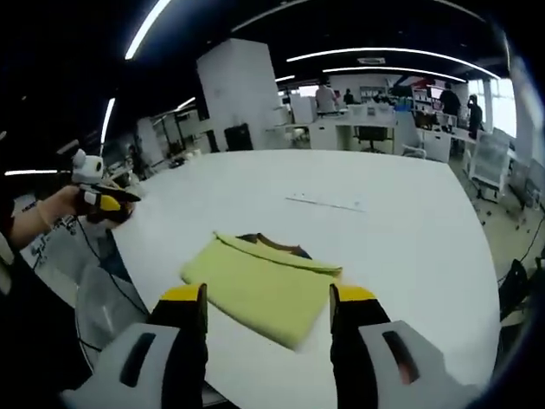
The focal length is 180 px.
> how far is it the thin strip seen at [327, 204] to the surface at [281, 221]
Around 0.165m.
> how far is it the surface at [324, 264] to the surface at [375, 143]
Around 3.331m.
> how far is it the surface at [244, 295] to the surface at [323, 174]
Around 0.617m.
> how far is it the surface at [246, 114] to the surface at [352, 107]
Around 1.770m.
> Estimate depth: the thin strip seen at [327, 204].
That's 0.585m.
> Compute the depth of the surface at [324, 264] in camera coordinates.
The camera is 0.364m from the surface at [324, 264].
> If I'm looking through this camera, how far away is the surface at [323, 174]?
0.787m, roughly.
